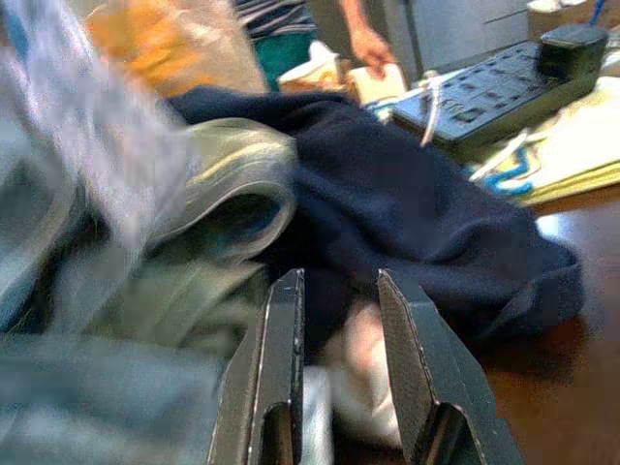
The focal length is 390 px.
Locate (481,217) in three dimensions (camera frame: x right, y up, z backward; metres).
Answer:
(0.090, 0.005, -0.205)

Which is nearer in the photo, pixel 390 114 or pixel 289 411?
pixel 289 411

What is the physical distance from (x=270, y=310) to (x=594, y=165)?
30.4 centimetres

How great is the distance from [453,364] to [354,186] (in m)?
0.16

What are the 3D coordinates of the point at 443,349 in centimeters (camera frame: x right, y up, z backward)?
(2.5, -2.3, -7.5)

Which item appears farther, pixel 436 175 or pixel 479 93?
pixel 479 93

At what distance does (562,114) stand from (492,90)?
0.07m

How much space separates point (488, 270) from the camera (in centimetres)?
19.3

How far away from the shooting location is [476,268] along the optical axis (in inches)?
7.65

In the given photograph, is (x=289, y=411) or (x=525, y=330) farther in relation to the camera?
(x=525, y=330)

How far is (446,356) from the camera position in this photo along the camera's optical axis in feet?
0.24

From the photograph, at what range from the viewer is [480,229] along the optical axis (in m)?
0.20

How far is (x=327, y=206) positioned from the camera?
20.5cm

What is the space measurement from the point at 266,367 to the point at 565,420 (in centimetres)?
16.2

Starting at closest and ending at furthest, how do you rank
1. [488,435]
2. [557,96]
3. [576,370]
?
[488,435]
[576,370]
[557,96]

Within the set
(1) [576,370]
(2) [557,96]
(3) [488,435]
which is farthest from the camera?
(2) [557,96]

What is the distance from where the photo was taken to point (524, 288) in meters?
0.18

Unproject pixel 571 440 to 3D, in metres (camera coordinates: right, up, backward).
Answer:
(0.106, -0.088, -0.161)

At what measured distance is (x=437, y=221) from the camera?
8.44 inches

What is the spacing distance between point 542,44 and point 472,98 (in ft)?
0.28

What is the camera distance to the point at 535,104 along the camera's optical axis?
0.35m

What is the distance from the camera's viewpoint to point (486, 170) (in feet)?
1.05

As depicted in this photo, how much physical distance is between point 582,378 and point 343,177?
150mm
